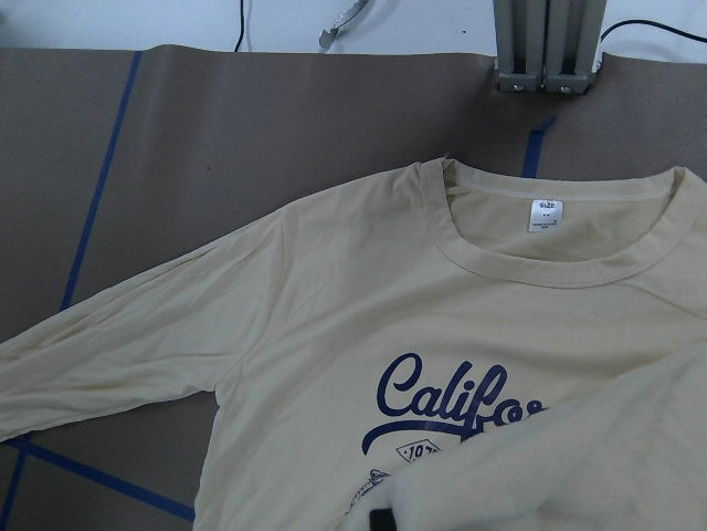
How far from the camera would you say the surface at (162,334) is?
~17.6 inches
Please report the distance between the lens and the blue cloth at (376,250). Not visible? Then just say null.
null
